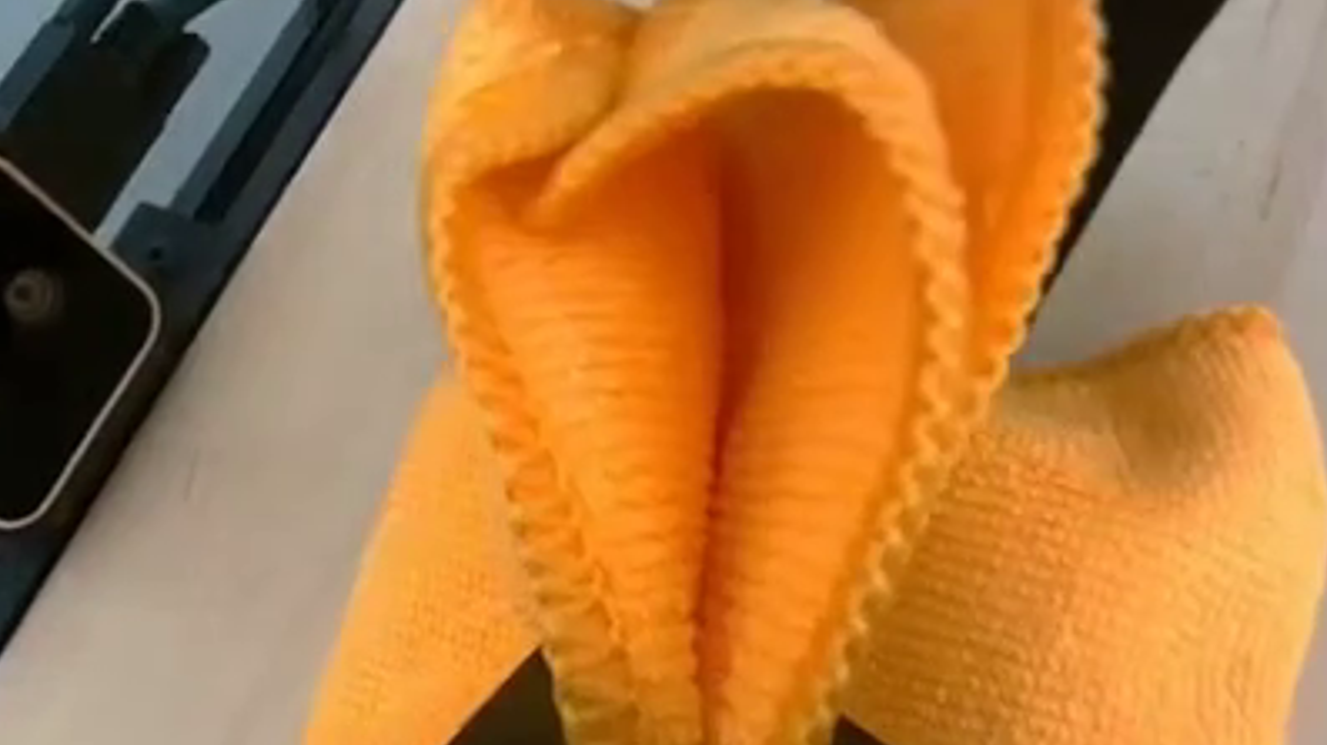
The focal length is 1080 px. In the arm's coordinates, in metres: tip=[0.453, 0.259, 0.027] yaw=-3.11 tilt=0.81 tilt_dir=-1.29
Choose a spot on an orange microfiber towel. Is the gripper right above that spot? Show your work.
Orange microfiber towel: at (743, 502)
Where the gripper would land: (648, 666)
Offset right in the image ≈ 0.013 m
Offset up in the image ≈ 0.003 m
Image right, in the arm's axes = (cos(yaw), sin(yaw)) = (cos(-3.11), sin(-3.11)) = (-1.000, -0.032)
Image up, in the arm's axes = (-sin(yaw), cos(yaw)) = (0.032, -1.000)
Move = offset right × image right + offset up × image up = 0.013 × (-1.000, -0.032) + 0.003 × (0.032, -1.000) = (-0.013, -0.003) m
Target = tip + move = (0.453, 0.259) + (-0.013, -0.003) = (0.440, 0.256) m
Distance to move = √((-0.013)² + (-0.003)²) = 0.013 m
Lined up (within 0.02 m)? 0.013 < 0.02, so yes
